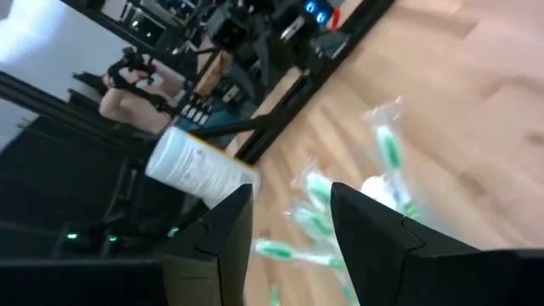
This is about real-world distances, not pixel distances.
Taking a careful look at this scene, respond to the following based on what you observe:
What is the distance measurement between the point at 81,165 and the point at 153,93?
1.452 metres

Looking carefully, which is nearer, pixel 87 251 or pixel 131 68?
pixel 87 251

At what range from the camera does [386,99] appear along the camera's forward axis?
0.422 m

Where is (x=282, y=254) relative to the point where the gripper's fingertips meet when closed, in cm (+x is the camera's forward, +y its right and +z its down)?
(12.9, 0.0, 7.0)

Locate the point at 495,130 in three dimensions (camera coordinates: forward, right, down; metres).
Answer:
(0.284, 0.234, -0.022)

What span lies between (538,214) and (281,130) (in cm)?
44.8

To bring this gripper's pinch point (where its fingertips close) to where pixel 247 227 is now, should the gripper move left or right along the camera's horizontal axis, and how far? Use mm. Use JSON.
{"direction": "left", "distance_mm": 18}

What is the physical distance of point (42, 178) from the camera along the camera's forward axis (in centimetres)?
235.3

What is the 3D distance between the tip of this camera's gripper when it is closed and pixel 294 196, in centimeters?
38.6

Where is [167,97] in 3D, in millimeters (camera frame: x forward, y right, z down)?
(1824, -684, -358)

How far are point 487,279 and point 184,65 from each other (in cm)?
217.4

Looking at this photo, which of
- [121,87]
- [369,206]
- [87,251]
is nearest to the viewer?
[369,206]

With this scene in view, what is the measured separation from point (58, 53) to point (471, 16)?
3965mm

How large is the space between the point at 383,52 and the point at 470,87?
0.589 ft

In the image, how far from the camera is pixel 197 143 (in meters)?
0.523

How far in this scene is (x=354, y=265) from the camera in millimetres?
92

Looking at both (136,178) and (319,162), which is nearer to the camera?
(319,162)

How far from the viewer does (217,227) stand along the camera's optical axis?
2.77 inches

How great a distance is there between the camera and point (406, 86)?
1.316 ft

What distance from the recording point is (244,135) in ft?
2.449

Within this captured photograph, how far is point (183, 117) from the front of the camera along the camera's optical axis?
1.730m

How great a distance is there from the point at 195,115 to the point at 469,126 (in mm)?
1610

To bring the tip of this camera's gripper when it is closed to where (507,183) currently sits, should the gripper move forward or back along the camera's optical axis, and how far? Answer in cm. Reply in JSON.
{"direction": "forward", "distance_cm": 14.7}

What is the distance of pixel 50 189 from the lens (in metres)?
2.342

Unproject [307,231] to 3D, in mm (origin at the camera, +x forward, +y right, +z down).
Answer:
(428, 57, 124)

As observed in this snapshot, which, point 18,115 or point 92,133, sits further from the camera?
point 18,115

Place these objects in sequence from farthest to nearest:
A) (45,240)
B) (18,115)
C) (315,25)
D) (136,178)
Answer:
(18,115) → (45,240) → (136,178) → (315,25)
